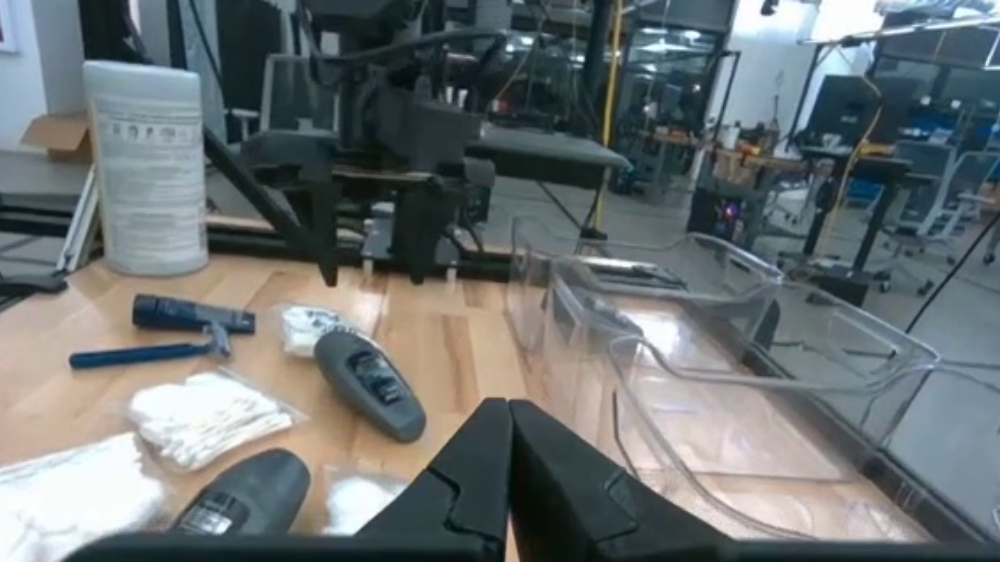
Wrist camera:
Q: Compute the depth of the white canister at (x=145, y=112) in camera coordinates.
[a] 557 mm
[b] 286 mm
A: a
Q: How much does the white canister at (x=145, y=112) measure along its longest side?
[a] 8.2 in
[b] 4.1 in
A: a
